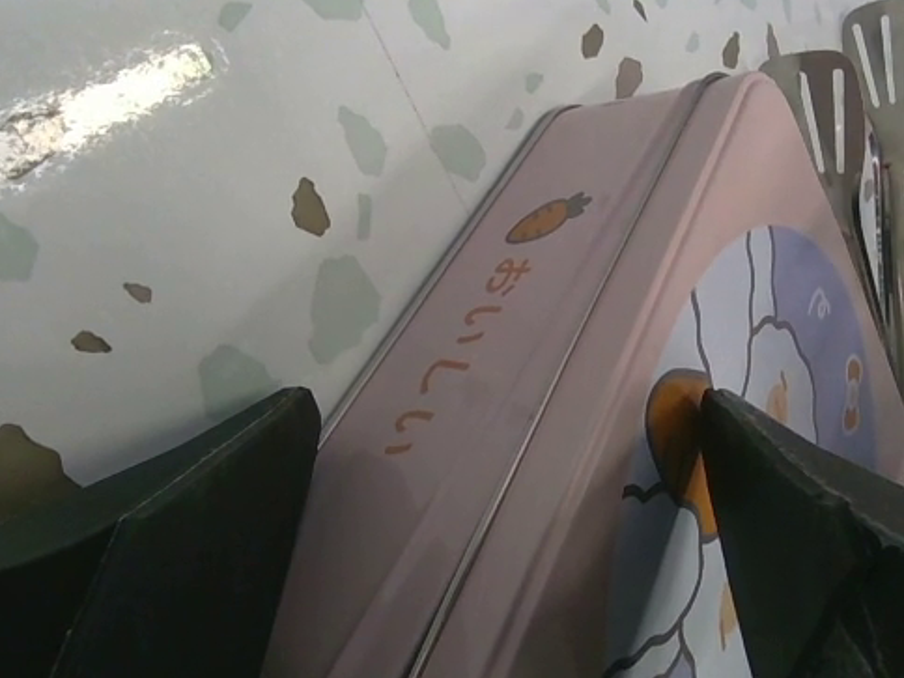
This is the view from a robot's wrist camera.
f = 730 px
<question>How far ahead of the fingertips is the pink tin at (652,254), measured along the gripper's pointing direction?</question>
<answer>about 0.8 in</answer>
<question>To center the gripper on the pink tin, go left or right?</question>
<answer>right</answer>
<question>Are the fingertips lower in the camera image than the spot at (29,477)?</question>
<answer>no</answer>
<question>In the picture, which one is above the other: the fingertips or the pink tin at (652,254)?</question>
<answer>the pink tin at (652,254)</answer>
